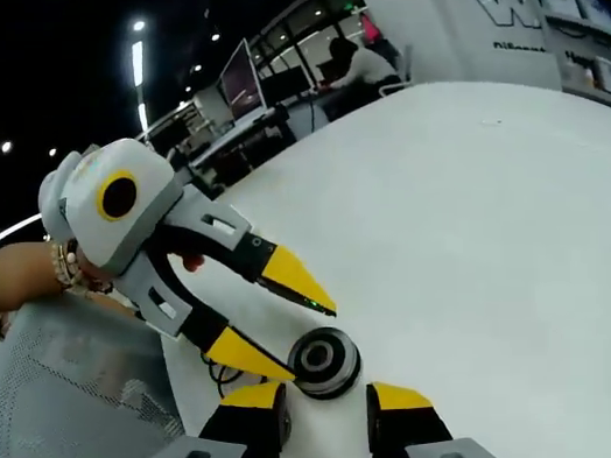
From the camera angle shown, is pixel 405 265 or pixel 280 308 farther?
pixel 280 308

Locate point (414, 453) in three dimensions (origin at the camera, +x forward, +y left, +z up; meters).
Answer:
(0.039, -0.028, -0.058)

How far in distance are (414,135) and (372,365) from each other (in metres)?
0.375

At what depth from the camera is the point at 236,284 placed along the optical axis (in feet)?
0.807

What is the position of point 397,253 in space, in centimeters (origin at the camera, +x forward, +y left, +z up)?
(18.4, -7.2, -1.8)

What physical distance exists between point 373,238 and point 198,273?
0.234 meters

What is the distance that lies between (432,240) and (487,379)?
11.6cm

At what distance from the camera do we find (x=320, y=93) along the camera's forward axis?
2000 mm

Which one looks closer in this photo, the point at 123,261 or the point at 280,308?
the point at 123,261

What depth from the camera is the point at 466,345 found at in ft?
0.338

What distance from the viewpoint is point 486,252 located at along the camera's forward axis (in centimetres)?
14.3

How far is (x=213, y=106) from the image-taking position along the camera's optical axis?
4750mm

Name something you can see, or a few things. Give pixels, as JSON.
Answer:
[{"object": "black rubber ring", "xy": [323, 364]}]

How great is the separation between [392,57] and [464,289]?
2428 mm

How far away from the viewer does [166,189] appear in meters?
0.133

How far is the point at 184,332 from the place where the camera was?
4.57 inches

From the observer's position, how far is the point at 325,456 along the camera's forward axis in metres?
0.087

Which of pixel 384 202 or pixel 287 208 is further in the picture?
pixel 287 208
